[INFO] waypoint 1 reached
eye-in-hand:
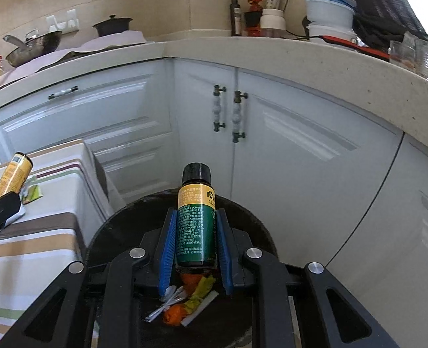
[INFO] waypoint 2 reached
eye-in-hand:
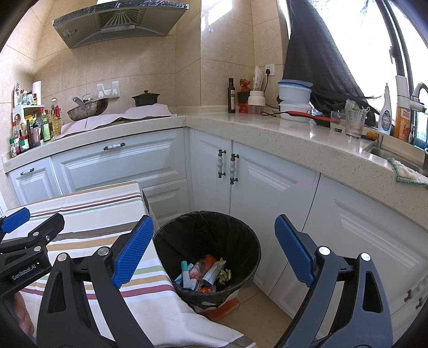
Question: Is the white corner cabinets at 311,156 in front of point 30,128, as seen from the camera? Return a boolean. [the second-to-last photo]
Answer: True

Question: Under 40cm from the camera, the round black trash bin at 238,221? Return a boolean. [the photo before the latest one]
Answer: True

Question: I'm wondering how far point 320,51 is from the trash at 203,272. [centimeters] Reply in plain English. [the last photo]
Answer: Straight line: 122.0cm.

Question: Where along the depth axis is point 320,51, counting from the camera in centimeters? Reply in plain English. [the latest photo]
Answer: Approximately 61.6cm.

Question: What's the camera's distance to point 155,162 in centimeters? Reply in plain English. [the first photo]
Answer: About 88.4cm from the camera.

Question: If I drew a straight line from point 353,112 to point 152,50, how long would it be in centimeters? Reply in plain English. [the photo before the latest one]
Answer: About 66.2cm.

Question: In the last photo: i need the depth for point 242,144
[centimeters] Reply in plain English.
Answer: 54.1cm.

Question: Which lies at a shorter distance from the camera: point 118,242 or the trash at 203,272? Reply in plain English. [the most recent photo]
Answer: Point 118,242 is closer.

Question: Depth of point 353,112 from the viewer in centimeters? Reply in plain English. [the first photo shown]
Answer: 20.7cm or so.

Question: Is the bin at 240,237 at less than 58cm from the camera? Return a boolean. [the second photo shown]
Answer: True

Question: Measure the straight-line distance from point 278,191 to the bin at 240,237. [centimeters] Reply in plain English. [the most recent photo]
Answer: 17.1cm or so.

